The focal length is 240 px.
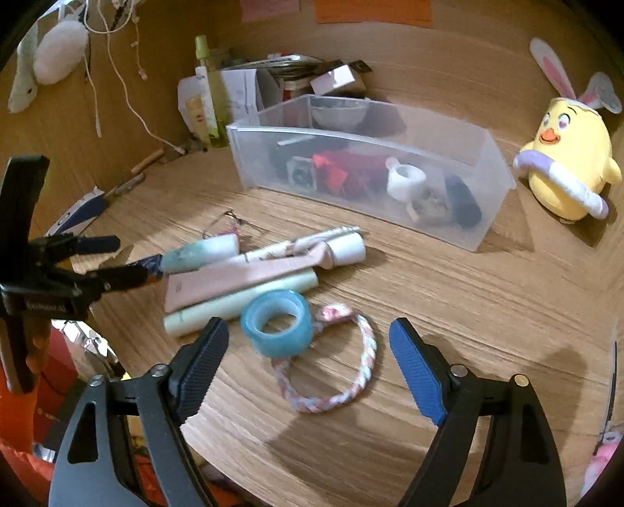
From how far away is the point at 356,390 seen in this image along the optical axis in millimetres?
109

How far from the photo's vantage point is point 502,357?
110 mm

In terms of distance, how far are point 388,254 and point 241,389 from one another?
14.0 centimetres

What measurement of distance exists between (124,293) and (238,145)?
0.598ft

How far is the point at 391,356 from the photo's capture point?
127mm

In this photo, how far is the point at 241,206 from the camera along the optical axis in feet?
0.788

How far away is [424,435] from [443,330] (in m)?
0.068

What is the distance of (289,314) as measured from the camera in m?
0.152

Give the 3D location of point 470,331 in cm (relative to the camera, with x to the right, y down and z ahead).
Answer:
(10.8, 4.8, 12.8)

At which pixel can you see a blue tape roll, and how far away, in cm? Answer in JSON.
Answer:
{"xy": [277, 324], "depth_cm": 14.7}

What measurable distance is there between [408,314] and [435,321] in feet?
0.063

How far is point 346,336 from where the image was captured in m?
0.138

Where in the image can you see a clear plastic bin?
(351, 135)

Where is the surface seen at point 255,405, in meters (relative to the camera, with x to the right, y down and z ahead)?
(-0.029, 0.080, 0.113)

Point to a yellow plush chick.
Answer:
(569, 164)

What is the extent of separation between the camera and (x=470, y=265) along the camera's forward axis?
0.164 m

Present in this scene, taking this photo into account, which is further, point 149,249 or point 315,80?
point 315,80

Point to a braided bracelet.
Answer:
(351,374)

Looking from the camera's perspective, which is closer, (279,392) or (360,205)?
(279,392)

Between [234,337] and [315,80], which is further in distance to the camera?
[315,80]

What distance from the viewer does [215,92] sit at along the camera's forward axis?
30.7 cm
